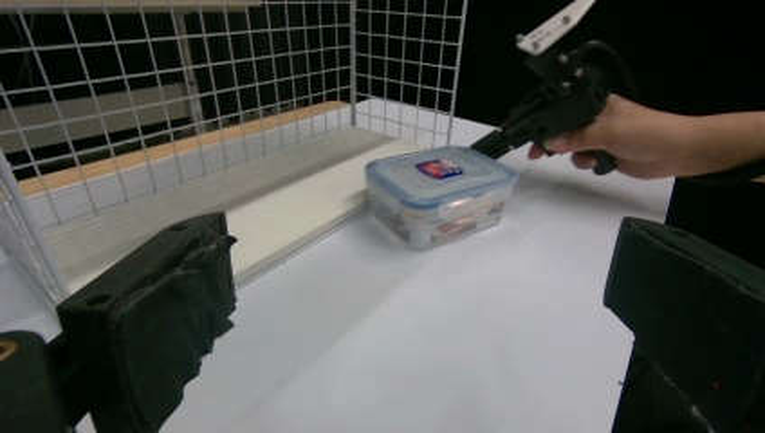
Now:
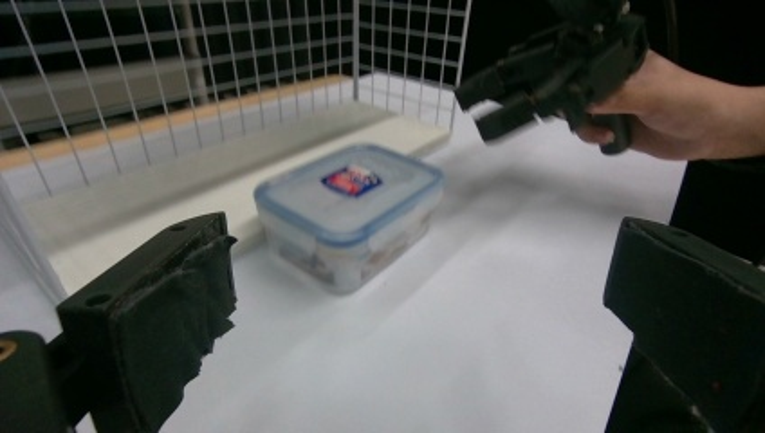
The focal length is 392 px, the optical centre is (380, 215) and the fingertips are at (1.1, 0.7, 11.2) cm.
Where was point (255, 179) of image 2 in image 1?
[260, 205]
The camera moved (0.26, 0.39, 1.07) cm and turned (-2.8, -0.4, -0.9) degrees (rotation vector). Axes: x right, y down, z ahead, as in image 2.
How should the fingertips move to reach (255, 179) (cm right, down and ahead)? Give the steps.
Match in image 1: (260, 205)
Lens distortion: small
Without the rotation = (260, 205) rotated by (2.8, 0.4, 0.9) degrees = (263, 184)
Disparity in x = 263 - 255 = 8 px, too small to triangulate
Depth by eye ~ 34.6 cm
Right of the camera = (x - centre x) * depth / focal length = (255 - 380) * 34.6 / 392 = -11.0 cm
Down from the camera = (y - centre y) * depth / focal length = (179 - 215) * 34.6 / 392 = -3.2 cm
From the fingertips = (right, down, depth) - fingertips = (-11.0, -3.2, 34.6) - (1.1, 0.7, 11.2) = (-12.1, -3.9, 23.4) cm
Would closing now pinch that exact spot? no
